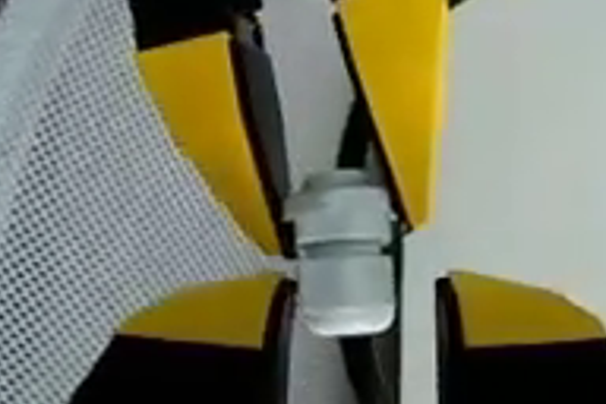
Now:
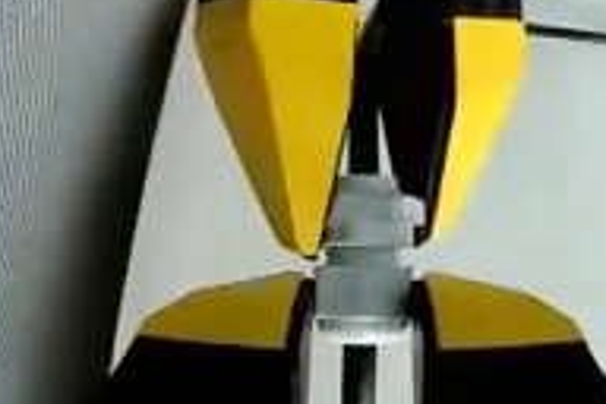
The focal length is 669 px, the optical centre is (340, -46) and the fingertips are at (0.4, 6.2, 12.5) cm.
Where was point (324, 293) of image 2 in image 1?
[306, 290]
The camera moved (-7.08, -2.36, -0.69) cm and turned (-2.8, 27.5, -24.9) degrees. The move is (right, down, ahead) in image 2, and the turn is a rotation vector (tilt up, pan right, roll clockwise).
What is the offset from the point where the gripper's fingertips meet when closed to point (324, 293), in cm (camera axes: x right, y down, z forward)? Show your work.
Same point in image 1: (306, 290)
Lens distortion: noticeable, but triangulation still works here
Without the rotation = (306, 290) rotated by (2.8, -27.5, 24.9) degrees = (-209, 186)
Parallax in x = -209 - 324 = -533 px
Pixels from centre = -209 - 340 = -549 px
Depth = (focal length * move right - pixels from centre * move ahead) / parallax = (669 * (-7.08) - (-549) * (-0.69)) / (-533) = (-4736.52 - 378.81) / (-533) = -5115.33 / (-533) = 9.6 cm
Right of the camera ≈ -0.3 cm
Down from the camera ≈ 5.4 cm
Offset = (right, down, depth) - fingertips = (-0.3, 5.4, 9.6) - (0.4, 6.2, 12.5) = (-0.7, -0.8, -2.9) cm
Would the fingertips close on that exact spot? maybe
